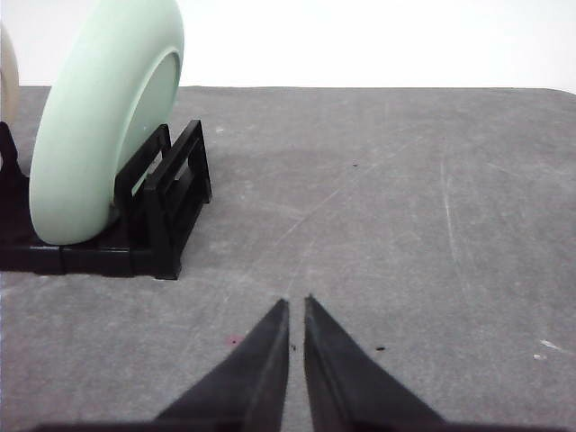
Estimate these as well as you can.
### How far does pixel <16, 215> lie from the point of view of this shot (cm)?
36.0cm

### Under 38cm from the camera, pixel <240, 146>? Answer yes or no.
no

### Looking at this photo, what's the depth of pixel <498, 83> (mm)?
679mm

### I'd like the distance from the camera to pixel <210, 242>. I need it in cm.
33.5cm

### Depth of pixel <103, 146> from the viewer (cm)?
23.0cm

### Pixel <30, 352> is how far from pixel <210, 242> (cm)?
14.0cm

